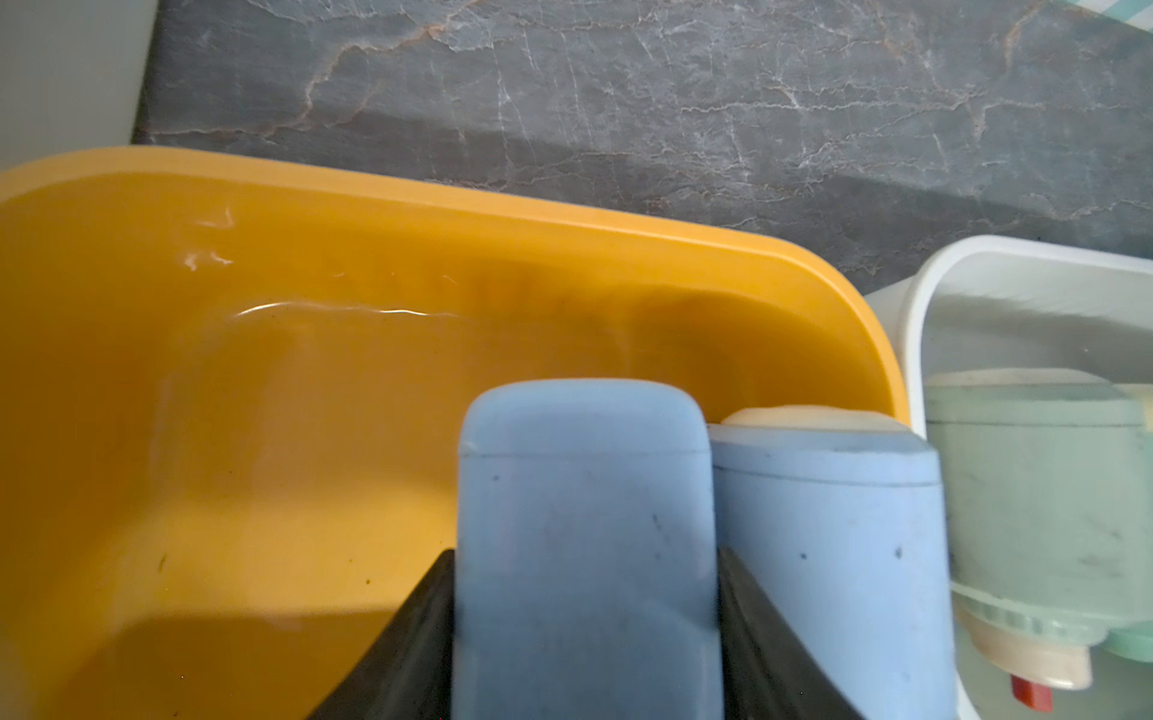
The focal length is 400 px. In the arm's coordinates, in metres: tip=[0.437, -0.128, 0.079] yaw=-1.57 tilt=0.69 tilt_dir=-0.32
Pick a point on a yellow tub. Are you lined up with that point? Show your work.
Yellow tub: pixel (262, 323)
Spot straight below the gripper: (581, 576)
Offset right in the picture ~ -0.098 m
Offset up in the picture ~ 0.066 m
Picture right, in the arm's axes = (cos(yaw), sin(yaw)) = (cos(-1.57), sin(-1.57)) = (0.001, -1.000)
Picture up, in the arm's axes = (-sin(yaw), cos(yaw)) = (1.000, 0.001)
Move = offset right * picture right + offset up * picture up = -0.098 * (0.001, -1.000) + 0.066 * (1.000, 0.001) = (0.066, 0.098) m
Target = tip + move = (0.437, -0.128) + (0.066, 0.098) = (0.503, -0.030) m
Length of the move = sqrt(0.066**2 + 0.098**2) = 0.118 m
Lined up (within 0.02 m)? 0.118 >= 0.02, so no
